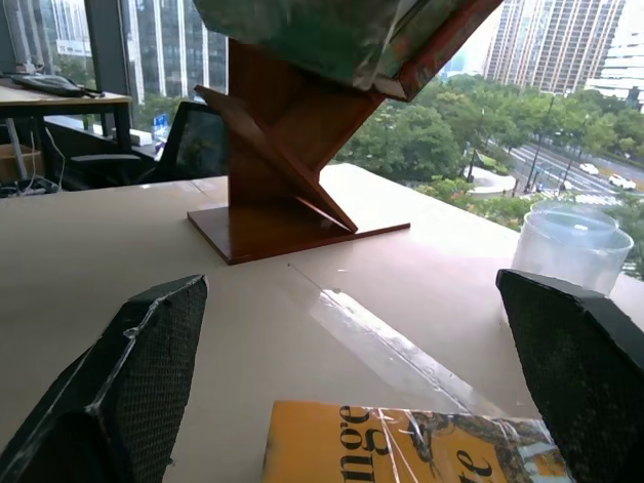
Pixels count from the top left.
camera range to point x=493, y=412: 11 in
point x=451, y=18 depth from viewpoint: 17 in
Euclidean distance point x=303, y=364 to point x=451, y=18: 15 in
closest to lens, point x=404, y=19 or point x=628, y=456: point x=628, y=456
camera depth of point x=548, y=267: 15 in
